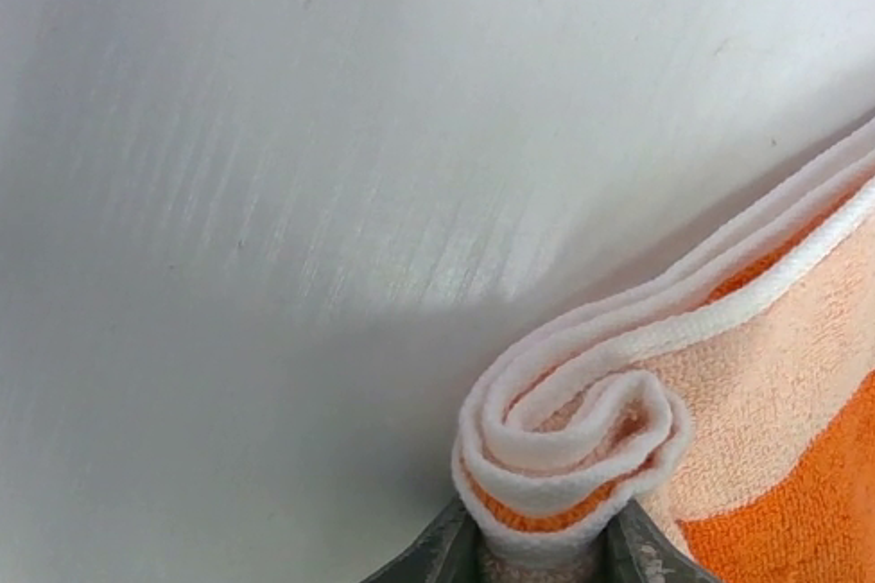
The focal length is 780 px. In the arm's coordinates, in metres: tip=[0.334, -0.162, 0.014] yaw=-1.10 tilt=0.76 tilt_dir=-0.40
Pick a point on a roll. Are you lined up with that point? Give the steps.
Roll: pixel (567, 422)
Going straight down, the gripper lands at: (518, 487)
Gap right in the picture ≈ 0.002 m
Gap up in the picture ≈ 0.018 m
Picture right, in the arm's axes = (cos(yaw), sin(yaw)) = (cos(-1.10), sin(-1.10)) = (0.454, -0.891)
Picture up, in the arm's axes = (-sin(yaw), cos(yaw)) = (0.891, 0.454)
Move = gap right × picture right + gap up × picture up = 0.002 × (0.454, -0.891) + 0.018 × (0.891, 0.454) = (0.017, 0.006) m
New position = tip + move = (0.334, -0.162) + (0.017, 0.006) = (0.351, -0.156) m
Length of the move = √(0.017² + 0.006²) = 0.018 m
Lined up (within 0.02 m)? 0.018 < 0.02, so yes
